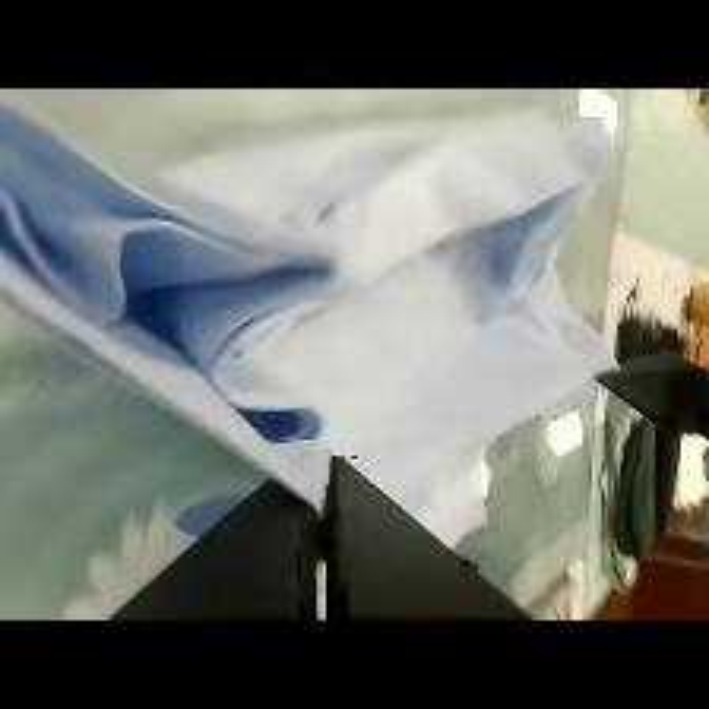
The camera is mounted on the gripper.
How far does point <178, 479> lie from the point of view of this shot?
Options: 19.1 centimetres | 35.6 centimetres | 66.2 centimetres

35.6 centimetres

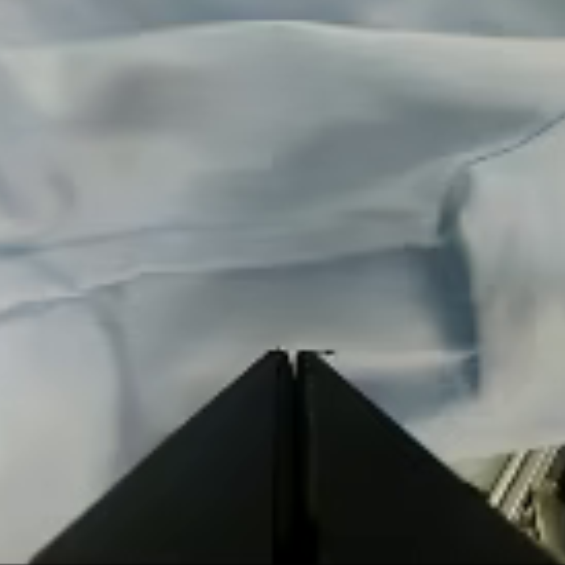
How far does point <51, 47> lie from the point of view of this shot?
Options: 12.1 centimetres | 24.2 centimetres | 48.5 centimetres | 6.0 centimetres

24.2 centimetres

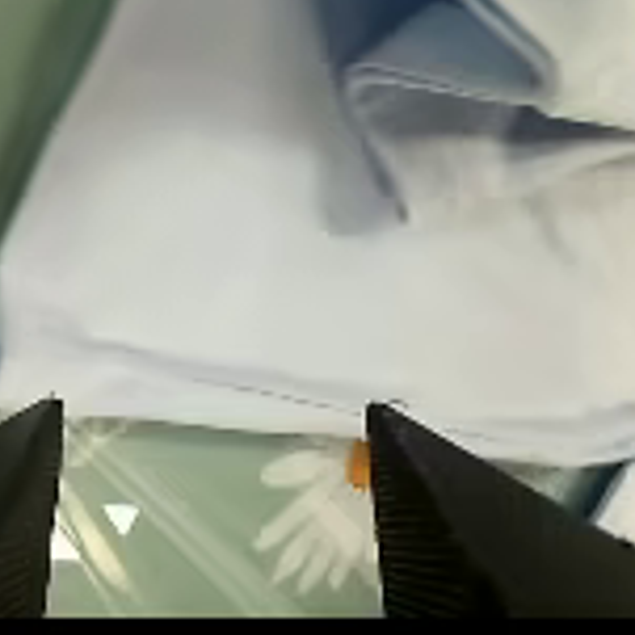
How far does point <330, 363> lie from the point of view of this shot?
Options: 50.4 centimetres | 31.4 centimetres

31.4 centimetres

